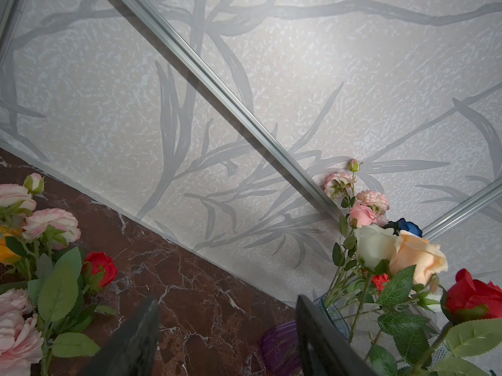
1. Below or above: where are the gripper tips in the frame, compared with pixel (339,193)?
below
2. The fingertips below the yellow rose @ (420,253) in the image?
yes
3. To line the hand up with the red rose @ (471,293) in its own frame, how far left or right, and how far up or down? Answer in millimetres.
264 mm right and 108 mm down
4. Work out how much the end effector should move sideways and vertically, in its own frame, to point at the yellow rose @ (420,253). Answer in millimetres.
215 mm right and 77 mm down
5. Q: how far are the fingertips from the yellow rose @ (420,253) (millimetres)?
about 255 mm
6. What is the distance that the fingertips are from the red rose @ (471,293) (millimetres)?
about 299 mm
